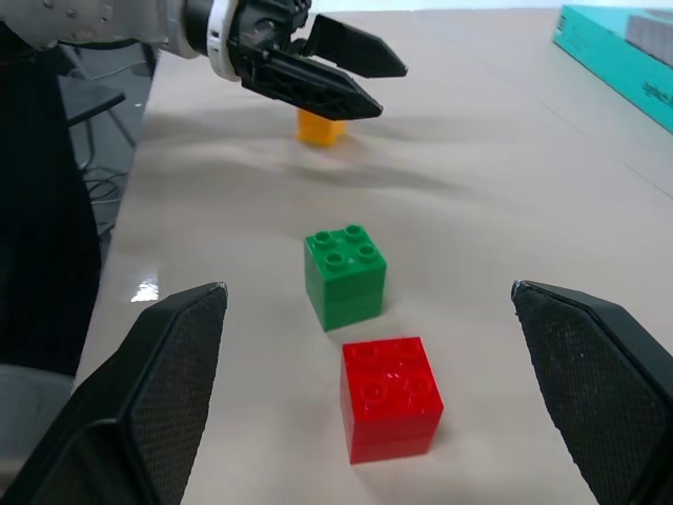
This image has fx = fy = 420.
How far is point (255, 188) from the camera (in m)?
0.28
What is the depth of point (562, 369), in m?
0.08
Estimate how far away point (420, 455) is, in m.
0.16
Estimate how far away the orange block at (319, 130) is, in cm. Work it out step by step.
True size ≈ 3.3 cm
Edges: (297, 125), (338, 136)
Size in the image = √((338 − 297)² + (136 − 125)²) = 42 px
Distance from the camera = focal length × true size / size in the image = 420 × 3.3 / 42 = 33.0 cm
